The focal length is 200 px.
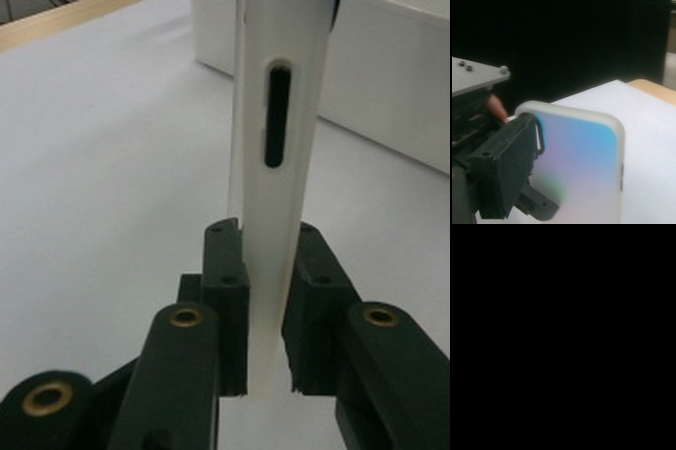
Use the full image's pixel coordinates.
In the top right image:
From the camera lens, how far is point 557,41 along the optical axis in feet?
3.396

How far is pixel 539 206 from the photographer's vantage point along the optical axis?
0.163 metres

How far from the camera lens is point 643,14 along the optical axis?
49.76 inches

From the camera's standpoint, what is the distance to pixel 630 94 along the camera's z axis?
20.26 inches

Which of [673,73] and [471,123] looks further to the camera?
[673,73]

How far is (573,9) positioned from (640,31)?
54.4 centimetres

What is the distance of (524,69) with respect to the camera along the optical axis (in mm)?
929

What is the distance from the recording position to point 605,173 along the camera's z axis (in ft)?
0.415

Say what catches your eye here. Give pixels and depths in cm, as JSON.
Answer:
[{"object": "case", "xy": [585, 163], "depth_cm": 13.1}]

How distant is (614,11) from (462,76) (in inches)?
53.98

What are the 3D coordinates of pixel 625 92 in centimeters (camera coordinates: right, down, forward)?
(16.6, -5.2, 53.0)

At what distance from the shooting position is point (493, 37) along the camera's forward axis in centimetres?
81.3

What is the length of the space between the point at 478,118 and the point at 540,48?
82.5 centimetres

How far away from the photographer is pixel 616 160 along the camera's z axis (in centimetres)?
11.9

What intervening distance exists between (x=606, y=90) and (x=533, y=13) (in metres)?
0.569

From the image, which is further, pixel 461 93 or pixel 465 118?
pixel 465 118

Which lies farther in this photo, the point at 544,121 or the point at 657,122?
the point at 657,122

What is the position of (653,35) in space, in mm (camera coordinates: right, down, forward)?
(591, -508, 1270)
